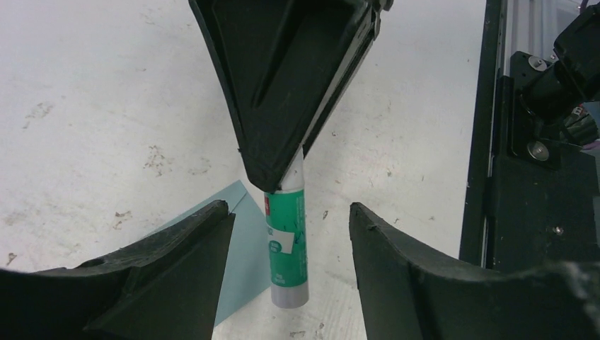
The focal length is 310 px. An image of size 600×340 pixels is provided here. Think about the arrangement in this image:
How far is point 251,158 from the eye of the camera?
12.9 cm

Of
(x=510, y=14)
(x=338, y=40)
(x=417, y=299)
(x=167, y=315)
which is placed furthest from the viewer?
(x=510, y=14)

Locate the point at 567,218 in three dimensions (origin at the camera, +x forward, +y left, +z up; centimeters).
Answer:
(37.3, -33.2, -5.5)

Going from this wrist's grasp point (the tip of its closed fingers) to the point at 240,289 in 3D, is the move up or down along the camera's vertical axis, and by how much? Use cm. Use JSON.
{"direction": "down", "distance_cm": 9.4}

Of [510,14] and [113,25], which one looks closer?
[113,25]

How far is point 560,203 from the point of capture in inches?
14.99

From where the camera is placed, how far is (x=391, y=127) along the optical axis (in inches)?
15.52

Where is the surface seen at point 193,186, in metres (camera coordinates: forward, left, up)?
(0.327, 0.112, -0.014)

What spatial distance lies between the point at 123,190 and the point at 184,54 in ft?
0.631

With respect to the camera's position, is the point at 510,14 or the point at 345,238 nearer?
the point at 345,238

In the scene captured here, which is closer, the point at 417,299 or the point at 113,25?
the point at 417,299

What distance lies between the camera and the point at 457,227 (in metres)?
0.353

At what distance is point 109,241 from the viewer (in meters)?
0.294

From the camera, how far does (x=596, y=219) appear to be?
381mm

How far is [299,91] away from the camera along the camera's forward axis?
0.116 metres

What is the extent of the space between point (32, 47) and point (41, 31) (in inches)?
1.04

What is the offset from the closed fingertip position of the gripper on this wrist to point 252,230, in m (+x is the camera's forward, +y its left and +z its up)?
(0.168, 0.042, -0.042)

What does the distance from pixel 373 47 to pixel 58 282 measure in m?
0.472

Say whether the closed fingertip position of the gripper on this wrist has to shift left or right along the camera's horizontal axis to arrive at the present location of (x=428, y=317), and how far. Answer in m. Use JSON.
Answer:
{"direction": "right", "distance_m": 0.029}

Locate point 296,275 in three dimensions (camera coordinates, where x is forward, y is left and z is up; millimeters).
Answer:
(146, 1, -48)

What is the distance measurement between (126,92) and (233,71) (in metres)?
0.304

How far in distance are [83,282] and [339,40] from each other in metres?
0.095

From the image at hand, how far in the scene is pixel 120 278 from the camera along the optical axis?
6.1 cm

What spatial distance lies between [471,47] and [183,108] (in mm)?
442

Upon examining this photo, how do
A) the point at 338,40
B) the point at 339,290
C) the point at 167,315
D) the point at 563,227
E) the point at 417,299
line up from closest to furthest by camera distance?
the point at 417,299 < the point at 167,315 < the point at 338,40 < the point at 339,290 < the point at 563,227

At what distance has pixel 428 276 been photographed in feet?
0.204

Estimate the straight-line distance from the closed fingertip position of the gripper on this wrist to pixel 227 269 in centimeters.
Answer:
17.9
